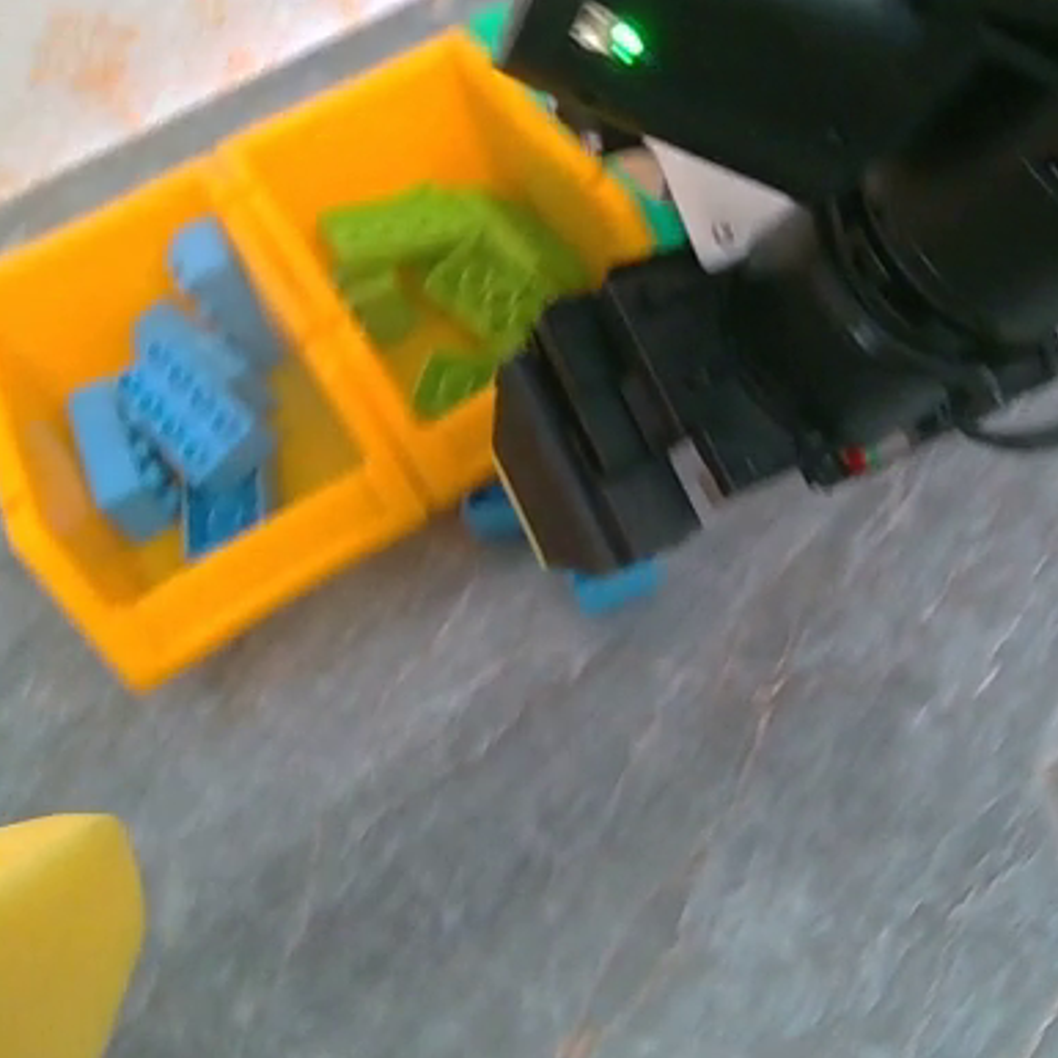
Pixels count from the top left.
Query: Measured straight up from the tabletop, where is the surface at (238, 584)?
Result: 1.5 inches
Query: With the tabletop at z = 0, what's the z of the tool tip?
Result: 10.3 inches
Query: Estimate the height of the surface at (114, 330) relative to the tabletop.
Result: 1.3 inches
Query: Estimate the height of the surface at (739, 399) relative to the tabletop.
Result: 6.2 inches
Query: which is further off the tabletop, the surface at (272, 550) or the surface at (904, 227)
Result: the surface at (904, 227)
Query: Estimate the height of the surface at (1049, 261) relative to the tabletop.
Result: 8.6 inches
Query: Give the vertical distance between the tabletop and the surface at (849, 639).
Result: 0.0 inches
